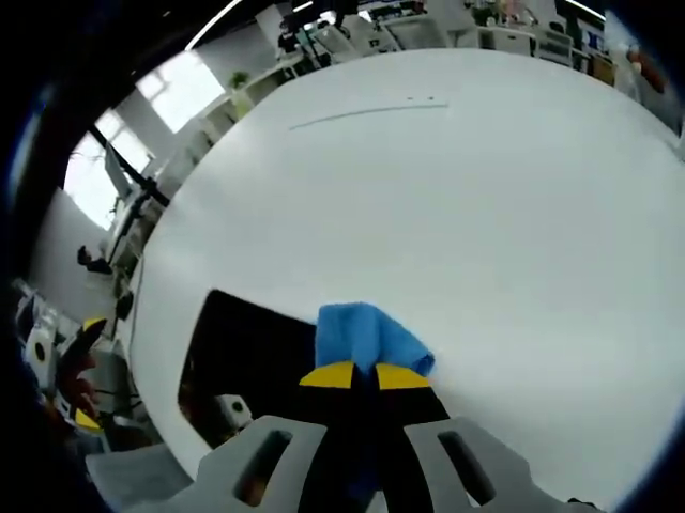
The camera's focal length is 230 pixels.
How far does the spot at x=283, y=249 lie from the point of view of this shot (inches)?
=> The camera is 8.4 inches from the spot at x=283, y=249.
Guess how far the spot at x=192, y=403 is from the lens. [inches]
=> I'd estimate 6.1 inches.
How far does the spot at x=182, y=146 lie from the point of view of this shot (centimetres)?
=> That's 300.2 centimetres.
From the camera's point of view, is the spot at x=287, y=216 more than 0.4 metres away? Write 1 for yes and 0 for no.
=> 0
